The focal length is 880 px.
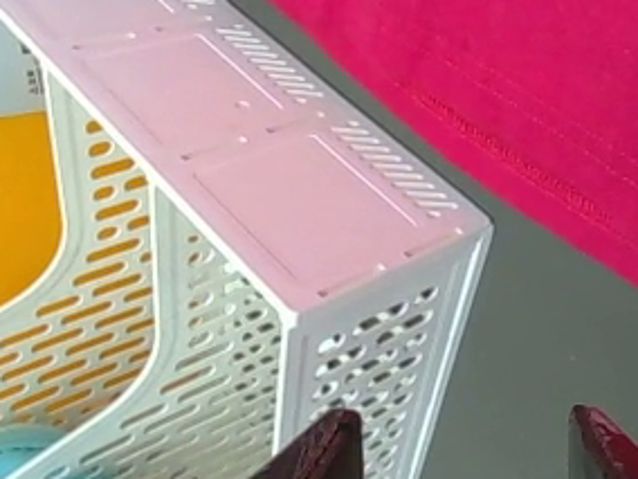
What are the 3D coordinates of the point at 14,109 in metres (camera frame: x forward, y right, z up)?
(0.414, -0.131, 0.056)

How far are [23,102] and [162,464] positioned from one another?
0.178 metres

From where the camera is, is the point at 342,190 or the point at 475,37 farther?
the point at 342,190

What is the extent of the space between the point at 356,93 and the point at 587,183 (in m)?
0.120

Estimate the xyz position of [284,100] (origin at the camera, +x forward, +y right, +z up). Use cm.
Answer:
(35.9, -1.2, 5.4)

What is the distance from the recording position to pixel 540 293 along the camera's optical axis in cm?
30.6

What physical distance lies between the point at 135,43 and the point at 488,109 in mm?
157

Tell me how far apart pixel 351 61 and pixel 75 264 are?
173mm

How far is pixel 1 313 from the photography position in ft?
1.399

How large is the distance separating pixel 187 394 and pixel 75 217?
94 mm

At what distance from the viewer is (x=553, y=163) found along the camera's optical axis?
27.7 cm

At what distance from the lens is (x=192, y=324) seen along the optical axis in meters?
0.383

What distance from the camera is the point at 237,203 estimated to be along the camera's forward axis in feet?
1.008

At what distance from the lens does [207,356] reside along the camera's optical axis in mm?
404

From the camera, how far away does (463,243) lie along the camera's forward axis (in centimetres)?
31.0

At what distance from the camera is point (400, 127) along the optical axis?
0.340 m

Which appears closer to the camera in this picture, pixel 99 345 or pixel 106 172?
pixel 106 172

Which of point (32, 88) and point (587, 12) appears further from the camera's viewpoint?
point (32, 88)

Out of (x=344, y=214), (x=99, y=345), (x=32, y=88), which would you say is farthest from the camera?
(x=99, y=345)

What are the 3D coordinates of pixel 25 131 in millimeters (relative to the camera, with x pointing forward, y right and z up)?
(421, -129, 47)

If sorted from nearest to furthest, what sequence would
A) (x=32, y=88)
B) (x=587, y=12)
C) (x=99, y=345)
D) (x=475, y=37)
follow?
(x=587, y=12)
(x=475, y=37)
(x=32, y=88)
(x=99, y=345)

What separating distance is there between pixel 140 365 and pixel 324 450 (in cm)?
40.2

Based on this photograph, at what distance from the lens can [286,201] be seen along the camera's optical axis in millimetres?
311
